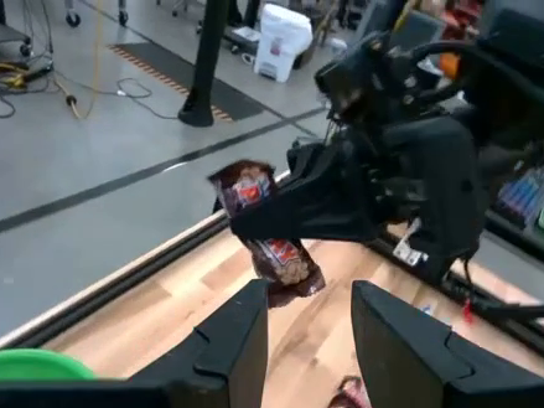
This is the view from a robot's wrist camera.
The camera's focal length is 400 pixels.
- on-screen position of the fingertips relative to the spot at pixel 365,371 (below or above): above
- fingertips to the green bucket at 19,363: 35.1 cm
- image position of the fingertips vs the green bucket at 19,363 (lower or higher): higher
